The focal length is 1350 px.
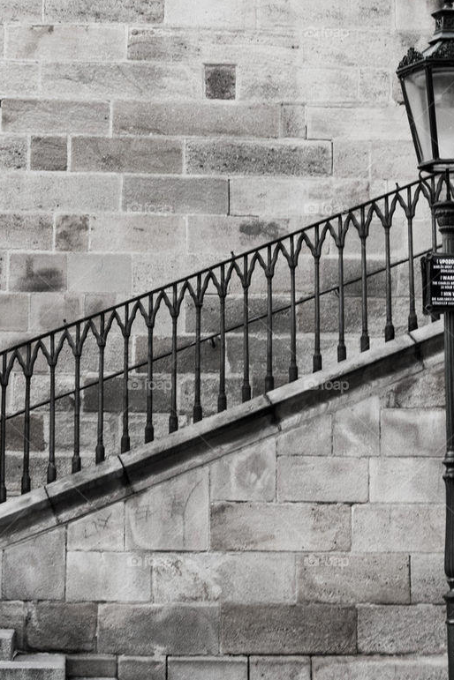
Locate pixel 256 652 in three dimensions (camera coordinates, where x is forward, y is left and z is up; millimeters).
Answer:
(9696, -212, -2237)

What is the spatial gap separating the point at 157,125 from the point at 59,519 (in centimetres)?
427

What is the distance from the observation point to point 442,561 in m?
9.86

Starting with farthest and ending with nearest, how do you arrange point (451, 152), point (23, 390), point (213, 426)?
point (23, 390)
point (213, 426)
point (451, 152)

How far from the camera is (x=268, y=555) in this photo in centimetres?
975

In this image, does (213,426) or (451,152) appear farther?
(213,426)

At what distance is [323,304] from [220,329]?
1.15 m

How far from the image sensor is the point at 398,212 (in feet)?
40.6

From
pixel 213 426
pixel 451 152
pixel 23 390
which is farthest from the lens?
pixel 23 390

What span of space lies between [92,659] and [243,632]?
3.55 feet

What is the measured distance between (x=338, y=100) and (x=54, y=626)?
18.3 ft

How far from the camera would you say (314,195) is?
1231 centimetres

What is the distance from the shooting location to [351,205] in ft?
40.6

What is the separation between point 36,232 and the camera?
1219cm

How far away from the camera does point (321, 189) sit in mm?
12327

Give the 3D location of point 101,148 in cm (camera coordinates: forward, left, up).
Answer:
(1228, 114, 173)

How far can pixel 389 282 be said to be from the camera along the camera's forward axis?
33.1ft

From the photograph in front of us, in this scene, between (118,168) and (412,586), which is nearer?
(412,586)

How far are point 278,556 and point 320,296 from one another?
295 cm

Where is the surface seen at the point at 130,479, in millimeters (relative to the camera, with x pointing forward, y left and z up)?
(9604, 684, -987)

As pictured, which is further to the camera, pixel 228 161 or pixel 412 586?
pixel 228 161

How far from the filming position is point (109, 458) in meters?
9.66

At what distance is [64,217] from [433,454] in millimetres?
4250
